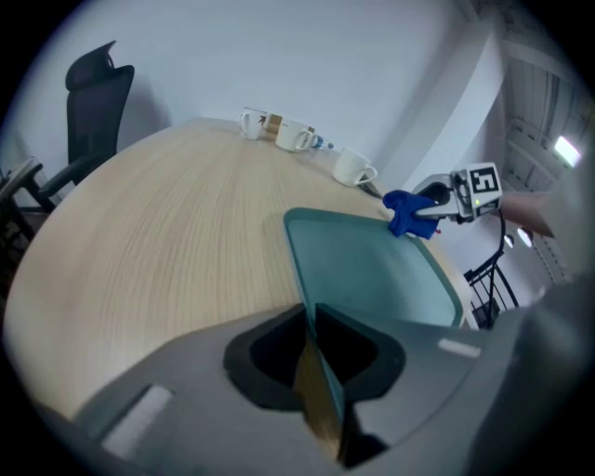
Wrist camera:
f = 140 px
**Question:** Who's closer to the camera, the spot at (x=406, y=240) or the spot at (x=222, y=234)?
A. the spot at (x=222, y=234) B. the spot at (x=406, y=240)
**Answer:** A. the spot at (x=222, y=234)

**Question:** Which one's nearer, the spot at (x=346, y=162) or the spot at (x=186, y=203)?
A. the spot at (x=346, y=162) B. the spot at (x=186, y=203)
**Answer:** B. the spot at (x=186, y=203)

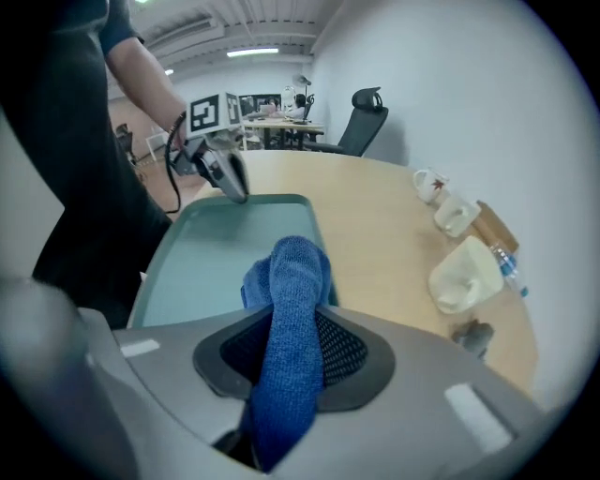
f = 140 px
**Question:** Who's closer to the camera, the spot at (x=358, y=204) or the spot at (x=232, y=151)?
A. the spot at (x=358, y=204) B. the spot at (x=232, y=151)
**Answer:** B. the spot at (x=232, y=151)

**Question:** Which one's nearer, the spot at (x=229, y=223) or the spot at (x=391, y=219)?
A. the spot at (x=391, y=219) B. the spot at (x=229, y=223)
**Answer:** B. the spot at (x=229, y=223)

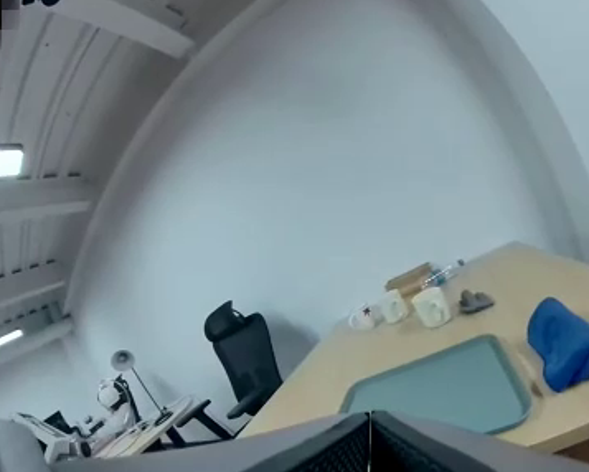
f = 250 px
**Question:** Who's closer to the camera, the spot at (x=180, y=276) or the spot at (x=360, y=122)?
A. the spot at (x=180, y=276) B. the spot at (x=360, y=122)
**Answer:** B. the spot at (x=360, y=122)

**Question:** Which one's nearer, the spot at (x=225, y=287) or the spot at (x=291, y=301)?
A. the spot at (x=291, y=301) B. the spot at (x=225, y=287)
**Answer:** A. the spot at (x=291, y=301)

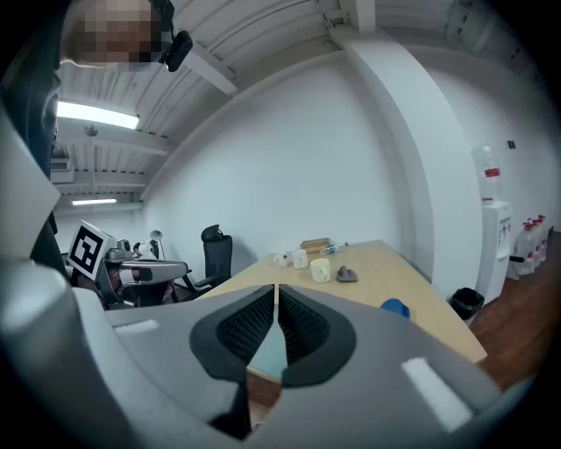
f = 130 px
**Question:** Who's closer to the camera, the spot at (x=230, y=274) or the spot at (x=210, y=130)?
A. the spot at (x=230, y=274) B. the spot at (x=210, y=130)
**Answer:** A. the spot at (x=230, y=274)

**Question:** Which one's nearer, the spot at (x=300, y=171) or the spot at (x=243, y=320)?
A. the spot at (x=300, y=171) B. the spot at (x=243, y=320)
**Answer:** B. the spot at (x=243, y=320)

